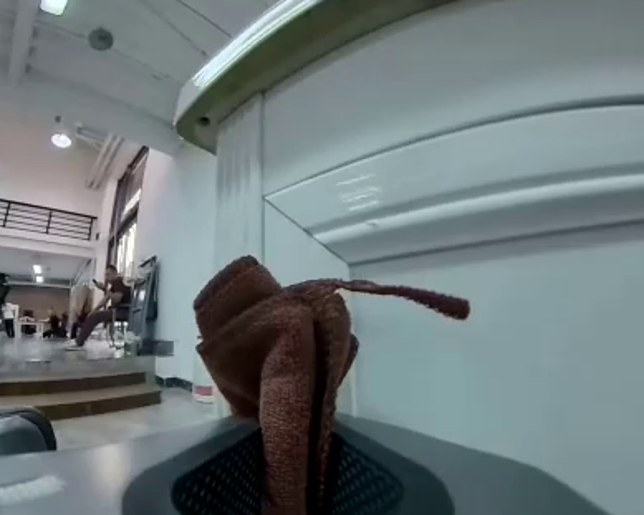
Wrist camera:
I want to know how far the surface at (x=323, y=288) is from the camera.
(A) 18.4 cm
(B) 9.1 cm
B
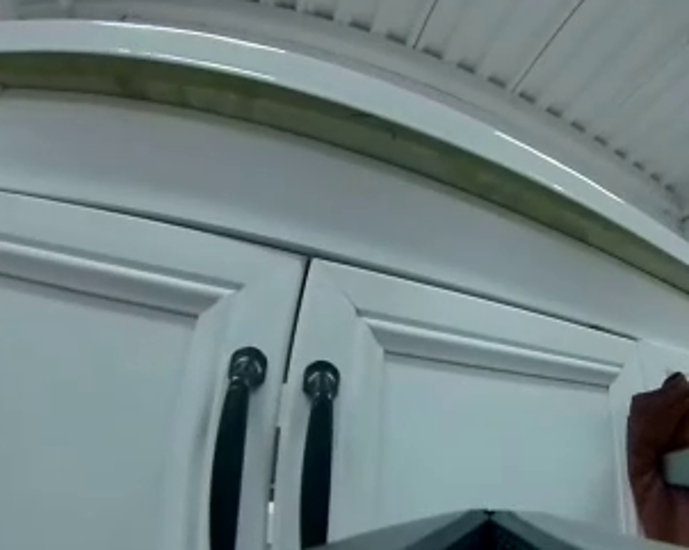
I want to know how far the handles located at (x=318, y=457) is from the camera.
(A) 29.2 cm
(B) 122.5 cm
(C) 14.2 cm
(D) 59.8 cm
C
